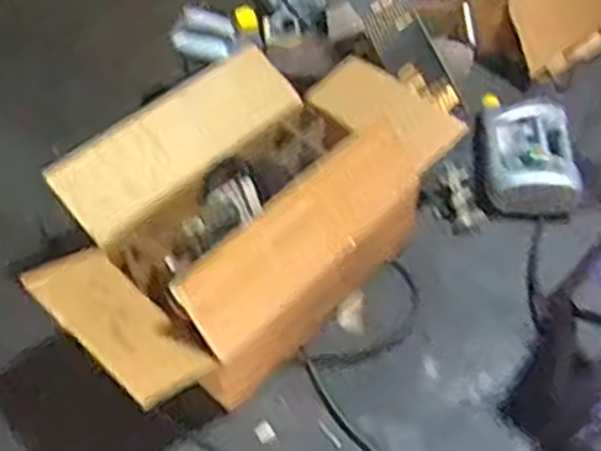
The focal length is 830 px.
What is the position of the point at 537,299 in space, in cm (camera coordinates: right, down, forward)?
(51.4, 15.9, 179.4)

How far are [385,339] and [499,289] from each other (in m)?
0.285

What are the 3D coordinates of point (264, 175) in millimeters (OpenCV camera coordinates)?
(-66, -96, 1572)

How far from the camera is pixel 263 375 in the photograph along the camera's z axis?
1.620 m

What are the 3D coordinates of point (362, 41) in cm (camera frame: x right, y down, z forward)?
(14.6, -43.0, 190.6)

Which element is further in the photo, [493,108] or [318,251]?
[493,108]

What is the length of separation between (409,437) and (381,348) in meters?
0.191

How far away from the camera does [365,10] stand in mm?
1875

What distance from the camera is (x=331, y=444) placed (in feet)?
5.235

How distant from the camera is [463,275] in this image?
1.809 metres

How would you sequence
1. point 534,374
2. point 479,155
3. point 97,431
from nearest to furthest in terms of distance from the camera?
point 97,431
point 534,374
point 479,155

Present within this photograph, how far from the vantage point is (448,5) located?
2190mm

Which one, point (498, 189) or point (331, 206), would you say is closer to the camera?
point (331, 206)

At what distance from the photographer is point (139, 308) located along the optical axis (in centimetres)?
149.2

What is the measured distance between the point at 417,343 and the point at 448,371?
8.2cm

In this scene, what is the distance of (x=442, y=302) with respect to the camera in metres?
1.787

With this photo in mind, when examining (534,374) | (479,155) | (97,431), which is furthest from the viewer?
(479,155)

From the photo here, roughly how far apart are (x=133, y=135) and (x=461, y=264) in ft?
2.474

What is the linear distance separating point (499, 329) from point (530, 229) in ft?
0.794

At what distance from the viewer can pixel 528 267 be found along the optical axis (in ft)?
5.975

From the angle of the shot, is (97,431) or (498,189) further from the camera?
(498,189)

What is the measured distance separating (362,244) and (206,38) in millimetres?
599

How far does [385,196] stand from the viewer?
1.670m
